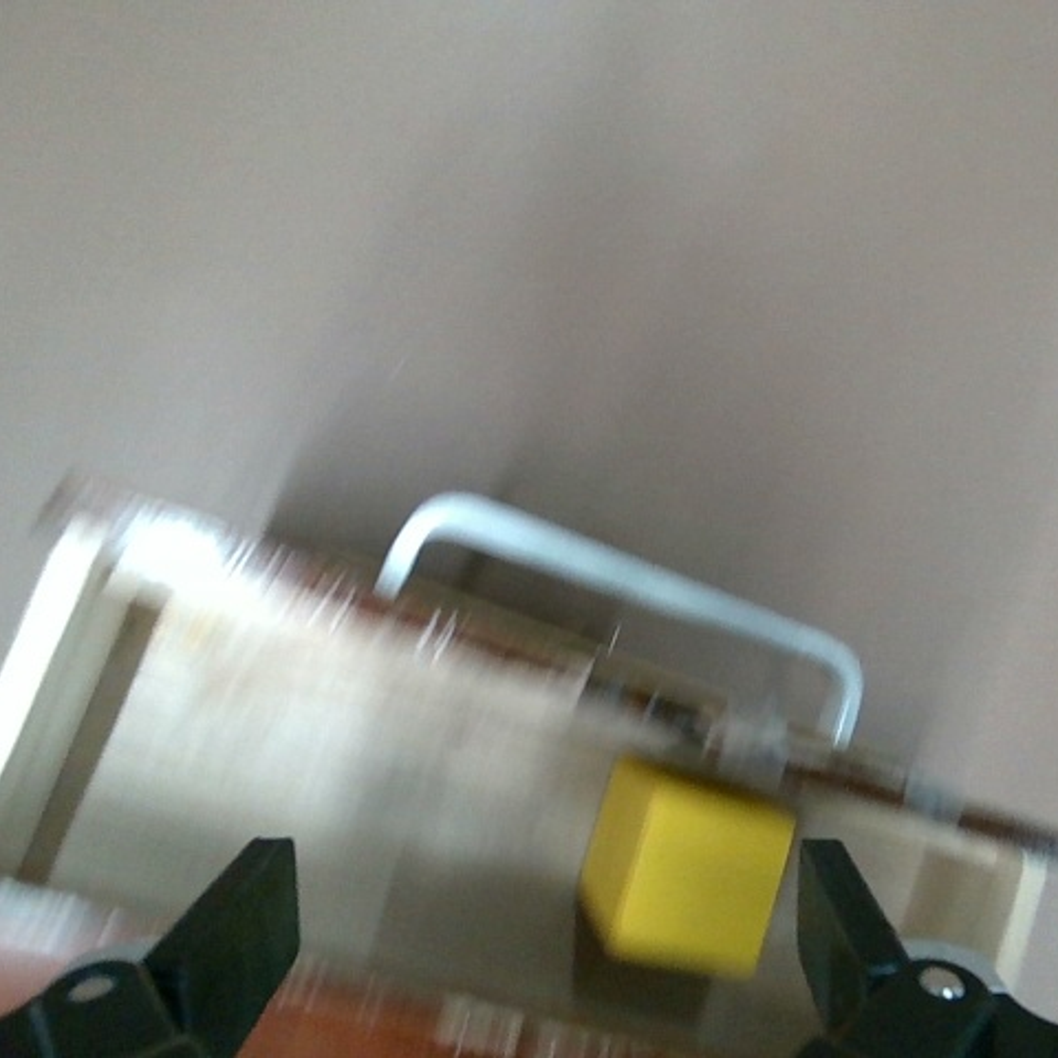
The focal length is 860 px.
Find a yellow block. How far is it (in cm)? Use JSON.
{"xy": [686, 858], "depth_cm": 26.2}
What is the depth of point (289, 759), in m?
0.263
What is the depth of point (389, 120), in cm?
40.1
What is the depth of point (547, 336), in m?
0.419
